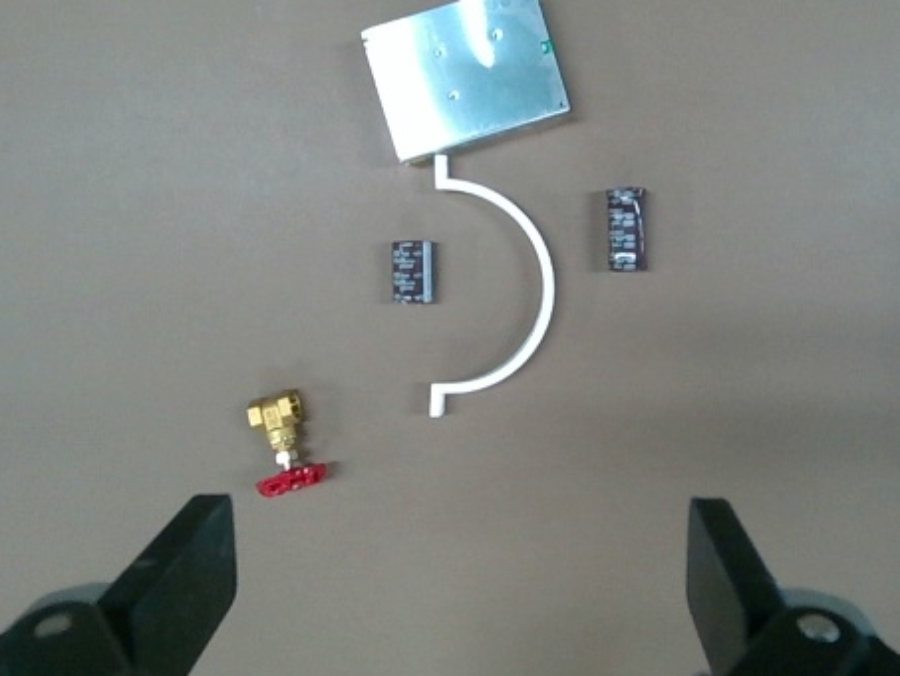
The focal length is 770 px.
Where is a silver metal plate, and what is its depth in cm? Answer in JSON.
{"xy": [465, 72], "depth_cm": 55.7}
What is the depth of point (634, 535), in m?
0.61
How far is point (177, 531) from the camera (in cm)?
13.4
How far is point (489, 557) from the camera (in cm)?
61.0
